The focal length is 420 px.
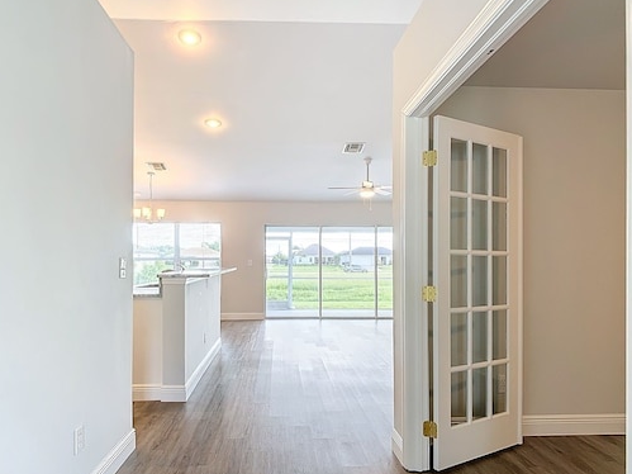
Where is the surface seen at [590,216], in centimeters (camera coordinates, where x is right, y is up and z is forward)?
(198, 15, 317)

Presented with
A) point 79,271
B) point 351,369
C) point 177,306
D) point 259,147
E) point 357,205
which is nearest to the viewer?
point 79,271

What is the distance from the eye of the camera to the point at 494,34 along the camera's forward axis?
5.34 feet

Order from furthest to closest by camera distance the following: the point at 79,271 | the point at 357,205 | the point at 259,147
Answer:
the point at 357,205 > the point at 259,147 > the point at 79,271

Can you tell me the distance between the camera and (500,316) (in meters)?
2.82

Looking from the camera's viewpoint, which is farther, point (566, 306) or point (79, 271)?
point (566, 306)

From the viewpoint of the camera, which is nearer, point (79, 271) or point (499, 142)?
point (79, 271)

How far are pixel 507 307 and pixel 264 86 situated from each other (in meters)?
3.10

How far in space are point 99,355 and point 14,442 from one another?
728mm

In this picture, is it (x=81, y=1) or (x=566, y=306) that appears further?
(x=566, y=306)

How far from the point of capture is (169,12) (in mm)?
2892

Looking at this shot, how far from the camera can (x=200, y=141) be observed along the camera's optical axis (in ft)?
18.4

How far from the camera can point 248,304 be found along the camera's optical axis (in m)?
8.64

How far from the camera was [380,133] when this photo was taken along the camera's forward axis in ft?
17.6

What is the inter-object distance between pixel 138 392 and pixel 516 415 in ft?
9.74

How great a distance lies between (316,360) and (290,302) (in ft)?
12.5

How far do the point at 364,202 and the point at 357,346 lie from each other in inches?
146

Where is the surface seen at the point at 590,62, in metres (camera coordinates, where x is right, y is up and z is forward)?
(1.70, 1.08, 2.76)

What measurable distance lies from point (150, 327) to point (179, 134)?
2.77m

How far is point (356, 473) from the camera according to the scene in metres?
2.38

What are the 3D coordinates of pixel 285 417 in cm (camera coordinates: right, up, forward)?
(-24, -140, 322)

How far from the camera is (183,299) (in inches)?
143

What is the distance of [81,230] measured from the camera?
198 cm
